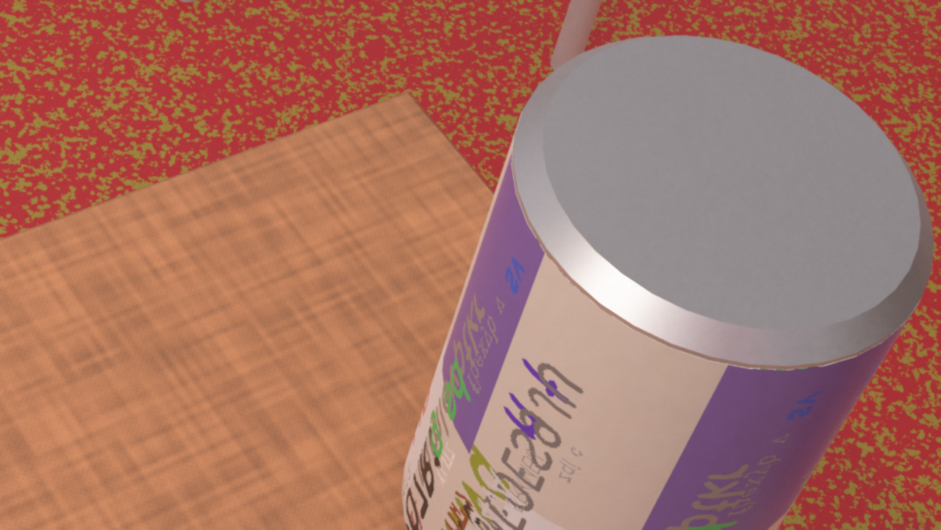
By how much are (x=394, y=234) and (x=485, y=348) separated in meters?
0.113

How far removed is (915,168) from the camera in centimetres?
190.3

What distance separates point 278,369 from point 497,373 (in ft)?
0.302

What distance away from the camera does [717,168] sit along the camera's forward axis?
31.7 centimetres

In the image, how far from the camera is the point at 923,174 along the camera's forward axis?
190.0 cm

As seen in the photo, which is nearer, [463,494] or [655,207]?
[655,207]

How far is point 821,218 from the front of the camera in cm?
31.4

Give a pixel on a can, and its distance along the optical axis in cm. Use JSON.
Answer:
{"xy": [668, 297], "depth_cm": 29.6}

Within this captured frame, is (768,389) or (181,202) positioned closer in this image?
(768,389)

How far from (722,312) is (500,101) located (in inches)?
61.03

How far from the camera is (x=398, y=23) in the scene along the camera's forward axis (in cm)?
187.7

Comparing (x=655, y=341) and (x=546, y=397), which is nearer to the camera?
(x=655, y=341)

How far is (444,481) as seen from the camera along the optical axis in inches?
14.14

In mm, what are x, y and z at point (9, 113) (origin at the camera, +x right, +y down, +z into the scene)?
(-414, -136, 1693)

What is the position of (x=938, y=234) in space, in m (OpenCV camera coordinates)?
(0.458, -0.030, 1.848)

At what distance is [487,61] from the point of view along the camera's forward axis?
1870 millimetres

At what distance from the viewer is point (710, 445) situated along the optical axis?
31.3 cm

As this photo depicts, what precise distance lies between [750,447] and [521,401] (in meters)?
0.040
